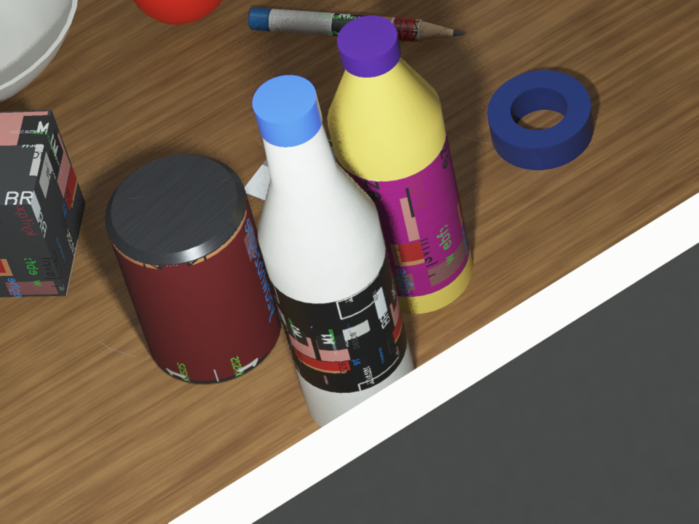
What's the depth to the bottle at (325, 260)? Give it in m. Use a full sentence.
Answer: The distance between the camera and the bottle at (325, 260) comes out to 1.31 m.
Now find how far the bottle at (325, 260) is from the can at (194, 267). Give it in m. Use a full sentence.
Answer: The Euclidean distance from the can at (194, 267) to the bottle at (325, 260) measures 0.10 m.
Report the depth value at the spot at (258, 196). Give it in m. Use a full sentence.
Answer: The distance between the camera and the spot at (258, 196) comes out to 1.53 m.
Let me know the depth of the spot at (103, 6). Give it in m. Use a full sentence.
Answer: Looking through the camera, the spot at (103, 6) is about 1.65 m away.
